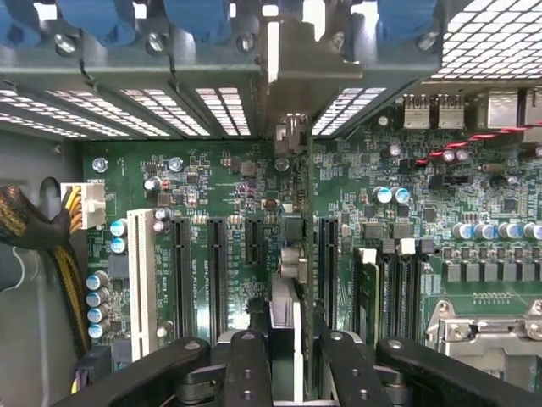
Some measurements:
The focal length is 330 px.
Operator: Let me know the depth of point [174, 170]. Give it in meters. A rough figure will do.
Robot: About 0.18 meters from the camera.
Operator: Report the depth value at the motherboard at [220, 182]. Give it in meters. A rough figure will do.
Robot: That's 0.18 meters.
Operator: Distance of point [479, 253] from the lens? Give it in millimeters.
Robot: 187 millimeters from the camera.
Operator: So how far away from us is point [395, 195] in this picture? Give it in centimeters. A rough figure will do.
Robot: It's 18 centimeters away.
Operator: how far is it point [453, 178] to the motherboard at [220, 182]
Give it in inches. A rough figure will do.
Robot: Approximately 5 inches.
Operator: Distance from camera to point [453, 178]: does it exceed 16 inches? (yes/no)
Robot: no
